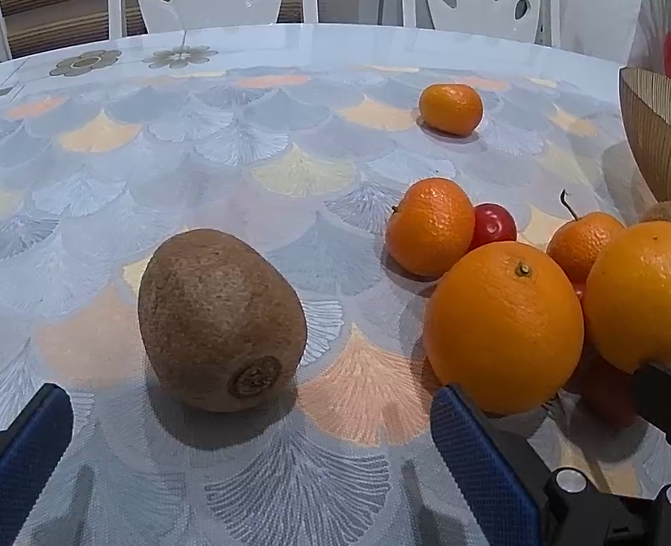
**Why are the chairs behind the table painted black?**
The chairs behind the table are actually white, not black.

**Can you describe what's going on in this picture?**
A gripper with dark blue pads is reaching over a table covered with a scallop-patterned cloth. A kiwi sits by itself on the left, while oranges and other fruit are gathered on the right. White chairs stand in the background.

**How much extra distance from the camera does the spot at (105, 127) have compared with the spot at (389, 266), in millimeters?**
65 mm.

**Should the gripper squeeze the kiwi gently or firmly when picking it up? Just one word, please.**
Gently

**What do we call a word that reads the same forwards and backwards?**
A word that reads the same in both directions is called a palindrome.

